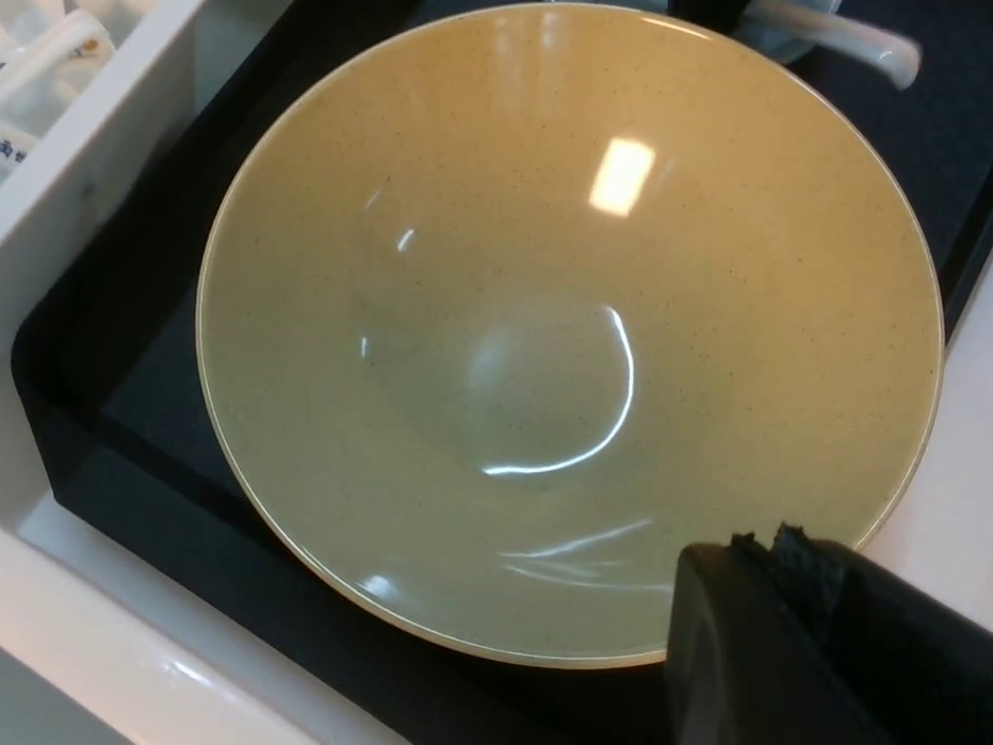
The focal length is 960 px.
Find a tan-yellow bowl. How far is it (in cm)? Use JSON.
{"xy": [558, 319], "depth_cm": 37.0}
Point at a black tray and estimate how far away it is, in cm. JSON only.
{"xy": [134, 330], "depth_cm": 39.2}
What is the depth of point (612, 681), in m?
0.32
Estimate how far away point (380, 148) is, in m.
0.34
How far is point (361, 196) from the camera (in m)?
0.35
